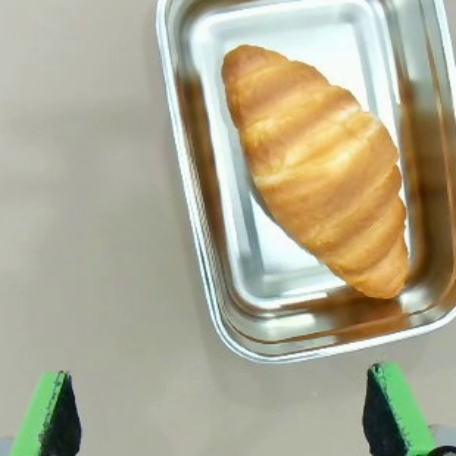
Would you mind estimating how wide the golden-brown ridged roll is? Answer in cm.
6.9 cm.
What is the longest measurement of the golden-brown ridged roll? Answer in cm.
13.5 cm.
